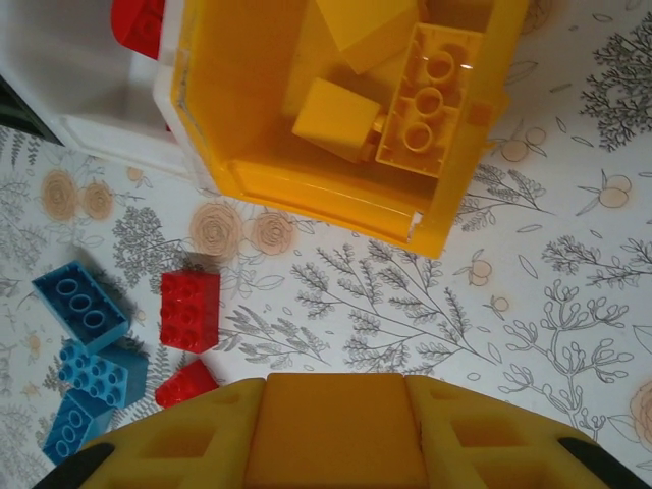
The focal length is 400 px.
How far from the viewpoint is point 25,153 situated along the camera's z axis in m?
0.32

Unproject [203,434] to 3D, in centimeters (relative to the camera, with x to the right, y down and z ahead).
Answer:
(-2.3, 3.4, 7.1)

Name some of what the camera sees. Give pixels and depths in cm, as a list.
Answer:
- red lego (189, 311): 24.4 cm
- orange-yellow lego (331, 438): 7.3 cm
- orange-yellow container (306, 188): 18.4 cm
- floral counter (530, 306): 19.6 cm

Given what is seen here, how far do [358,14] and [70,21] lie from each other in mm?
166

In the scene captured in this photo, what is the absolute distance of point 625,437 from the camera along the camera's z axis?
187 mm

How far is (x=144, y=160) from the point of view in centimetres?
22.5

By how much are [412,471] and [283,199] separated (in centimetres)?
14.7

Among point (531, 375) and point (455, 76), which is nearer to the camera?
point (455, 76)

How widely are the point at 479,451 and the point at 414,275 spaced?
0.16 m

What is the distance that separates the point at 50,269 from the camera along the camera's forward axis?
31.7cm

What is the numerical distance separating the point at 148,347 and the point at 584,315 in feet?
0.91

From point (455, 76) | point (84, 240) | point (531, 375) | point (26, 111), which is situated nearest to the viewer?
point (455, 76)

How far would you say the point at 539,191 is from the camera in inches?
7.47

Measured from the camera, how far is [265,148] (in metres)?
0.21

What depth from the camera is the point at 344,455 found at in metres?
0.07

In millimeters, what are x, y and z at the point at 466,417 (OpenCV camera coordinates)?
(25, 31, 71)

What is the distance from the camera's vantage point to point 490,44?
12.3 centimetres

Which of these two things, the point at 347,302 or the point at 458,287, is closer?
the point at 458,287
